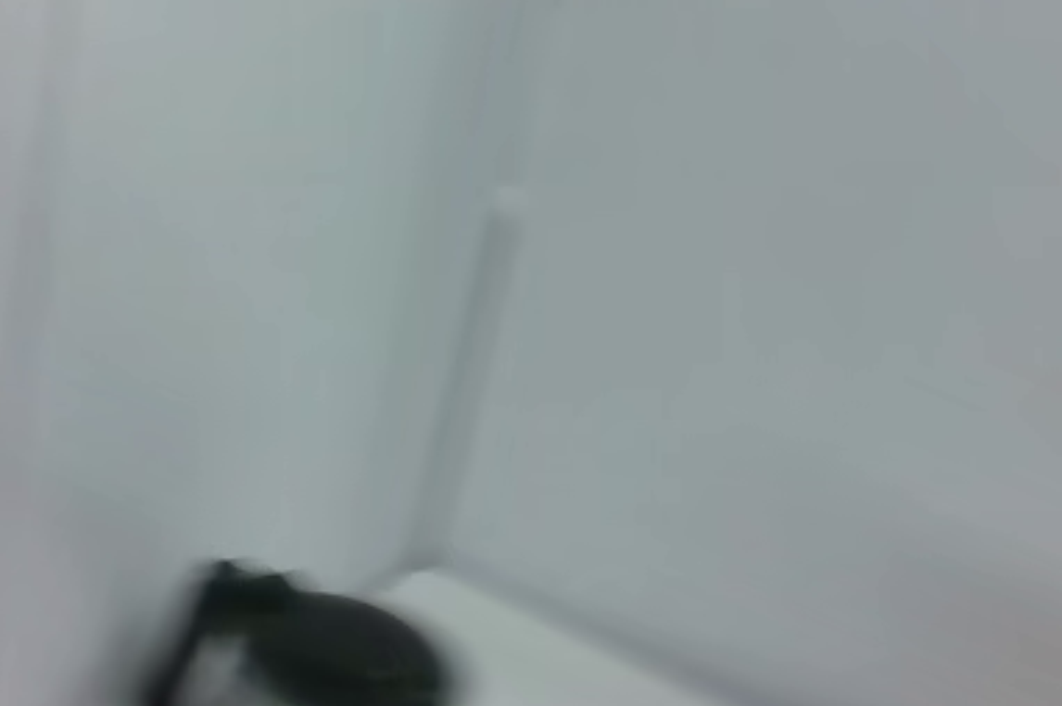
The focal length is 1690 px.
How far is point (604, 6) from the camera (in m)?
0.835
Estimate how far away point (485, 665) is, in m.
0.836
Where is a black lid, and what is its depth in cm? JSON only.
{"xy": [332, 654], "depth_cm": 62.2}
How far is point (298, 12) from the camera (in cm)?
64.7
